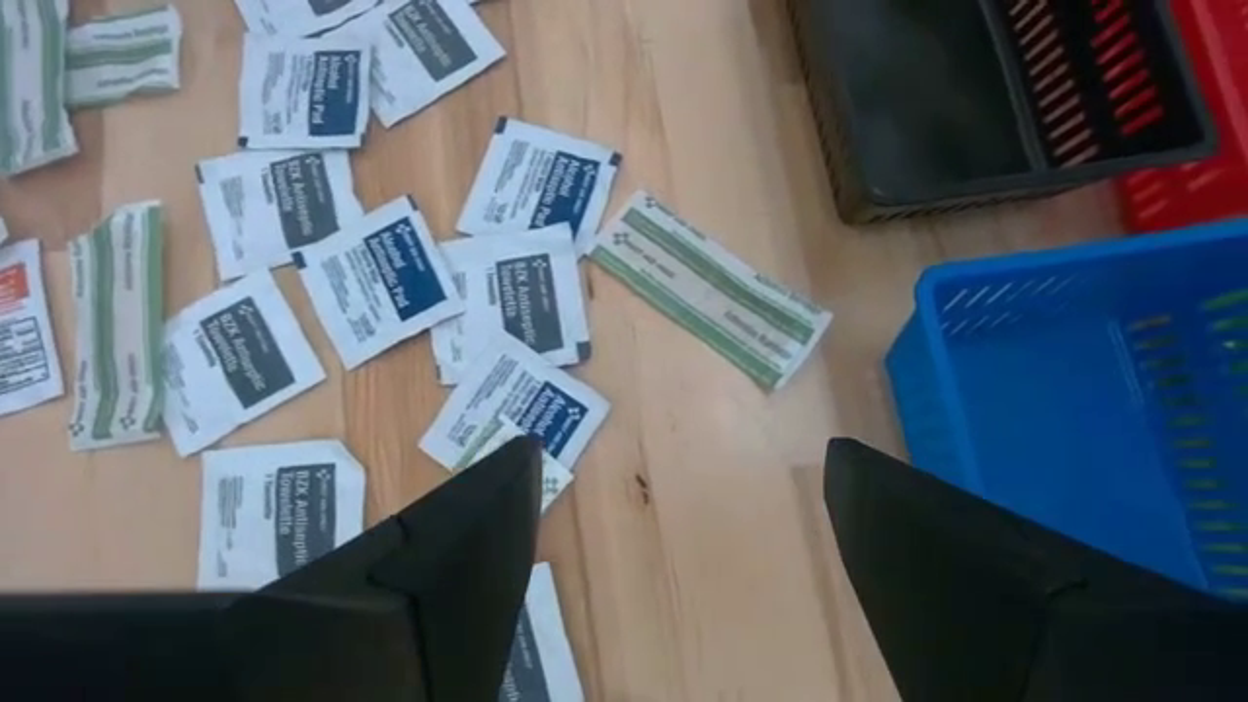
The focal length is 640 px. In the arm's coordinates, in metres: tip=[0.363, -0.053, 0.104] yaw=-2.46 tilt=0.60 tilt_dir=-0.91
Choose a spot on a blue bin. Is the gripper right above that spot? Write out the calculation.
Blue bin: at (1092, 398)
Where the gripper would land: (649, 485)
Error right in the picture ≈ 0.162 m
Error up in the picture ≈ 0.031 m
Picture right, in the arm's axes = (cos(yaw), sin(yaw)) = (cos(-2.46), sin(-2.46)) = (-0.777, -0.630)
Picture up, in the arm's axes = (-sin(yaw), cos(yaw)) = (0.630, -0.777)
Move = error right × picture right + error up × picture up = 0.162 × (-0.777, -0.630) + 0.031 × (0.630, -0.777) = (-0.106, -0.126) m
New position = tip + move = (0.363, -0.053) + (-0.106, -0.126) = (0.257, -0.179) m
Length of the move = √((-0.106)² + (-0.126)²) = 0.165 m
Lined up (within 0.02 m)? 0.165 ≥ 0.02, so no
